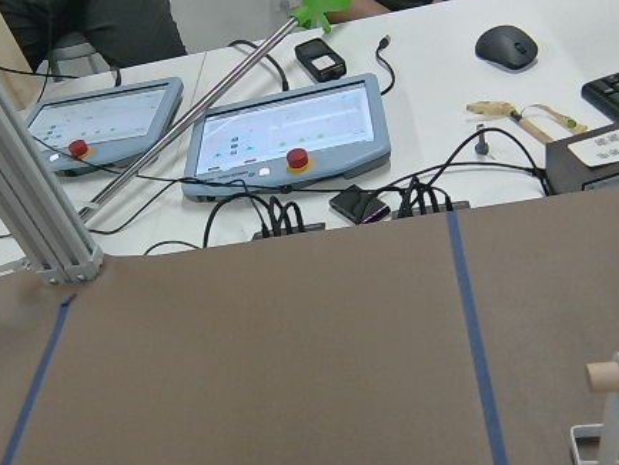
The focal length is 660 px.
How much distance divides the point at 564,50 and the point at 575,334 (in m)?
0.626

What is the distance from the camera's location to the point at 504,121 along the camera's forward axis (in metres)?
0.910

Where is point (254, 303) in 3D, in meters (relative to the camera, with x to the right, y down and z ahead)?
(-0.052, 0.067, 0.626)

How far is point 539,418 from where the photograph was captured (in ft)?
1.586

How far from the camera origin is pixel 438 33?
1132 millimetres

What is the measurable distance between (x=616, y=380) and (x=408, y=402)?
230 mm

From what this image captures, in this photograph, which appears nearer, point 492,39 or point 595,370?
point 595,370

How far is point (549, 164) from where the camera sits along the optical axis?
0.761 meters

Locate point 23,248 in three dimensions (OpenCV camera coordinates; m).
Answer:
(-0.291, 0.017, 0.664)

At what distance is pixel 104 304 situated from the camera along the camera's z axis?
668 millimetres

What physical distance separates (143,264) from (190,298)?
0.084 metres

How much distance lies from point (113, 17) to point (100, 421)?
3.739 ft

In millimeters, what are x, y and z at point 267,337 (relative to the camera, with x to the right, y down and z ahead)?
(-38, 93, 592)

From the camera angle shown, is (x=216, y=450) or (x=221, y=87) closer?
(x=216, y=450)

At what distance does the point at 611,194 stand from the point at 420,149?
324mm

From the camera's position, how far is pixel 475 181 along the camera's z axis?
839 millimetres

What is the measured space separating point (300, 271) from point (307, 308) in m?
0.049

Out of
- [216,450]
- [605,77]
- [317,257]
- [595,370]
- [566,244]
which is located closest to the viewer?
[595,370]

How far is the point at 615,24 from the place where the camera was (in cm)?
102.5

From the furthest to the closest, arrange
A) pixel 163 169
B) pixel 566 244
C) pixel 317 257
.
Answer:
pixel 163 169, pixel 317 257, pixel 566 244

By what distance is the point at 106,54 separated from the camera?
1.499 m

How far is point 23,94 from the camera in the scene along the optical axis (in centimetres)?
127.8

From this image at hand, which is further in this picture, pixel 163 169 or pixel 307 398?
pixel 163 169
